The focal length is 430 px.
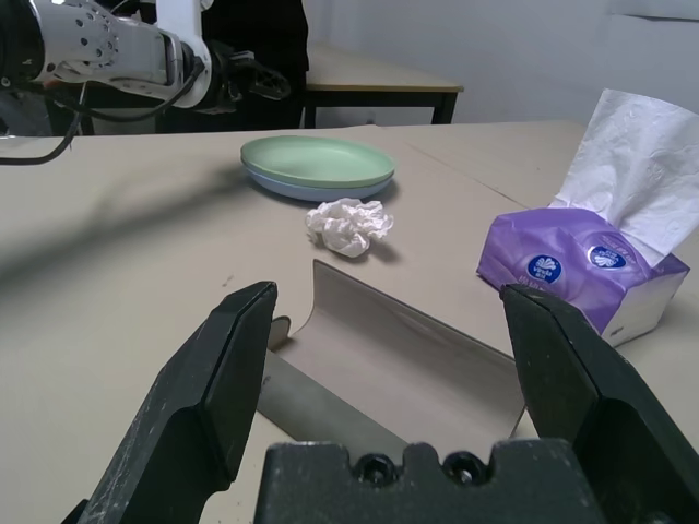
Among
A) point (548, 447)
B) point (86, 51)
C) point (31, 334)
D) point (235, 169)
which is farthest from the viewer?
point (235, 169)

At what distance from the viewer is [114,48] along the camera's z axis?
1.137 ft

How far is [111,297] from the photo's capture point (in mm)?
311

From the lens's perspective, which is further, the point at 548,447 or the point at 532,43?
the point at 532,43

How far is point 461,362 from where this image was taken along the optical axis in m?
0.26

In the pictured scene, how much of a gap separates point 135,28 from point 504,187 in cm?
48.7

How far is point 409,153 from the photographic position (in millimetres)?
711

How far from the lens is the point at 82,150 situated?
550 mm

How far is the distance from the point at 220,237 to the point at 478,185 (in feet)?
1.26

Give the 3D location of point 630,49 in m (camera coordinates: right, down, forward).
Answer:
(0.886, -0.651, 1.339)

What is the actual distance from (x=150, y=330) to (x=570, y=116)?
1658 mm

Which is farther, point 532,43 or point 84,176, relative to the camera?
point 532,43

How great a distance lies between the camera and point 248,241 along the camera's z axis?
40.3cm

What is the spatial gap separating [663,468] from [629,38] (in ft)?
5.51

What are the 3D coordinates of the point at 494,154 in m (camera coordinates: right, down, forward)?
(0.265, -0.187, 0.772)

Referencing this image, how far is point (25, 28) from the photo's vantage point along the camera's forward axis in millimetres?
294

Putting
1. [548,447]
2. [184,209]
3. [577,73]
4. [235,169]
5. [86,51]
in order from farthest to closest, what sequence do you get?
[577,73] → [235,169] → [184,209] → [86,51] → [548,447]

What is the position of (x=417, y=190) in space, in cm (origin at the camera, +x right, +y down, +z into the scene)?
(9.5, -9.1, 57.2)

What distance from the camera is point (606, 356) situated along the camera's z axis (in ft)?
0.28

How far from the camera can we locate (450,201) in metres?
0.55

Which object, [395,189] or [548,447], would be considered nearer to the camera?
[548,447]

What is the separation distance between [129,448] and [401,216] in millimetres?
442

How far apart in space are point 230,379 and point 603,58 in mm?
1724
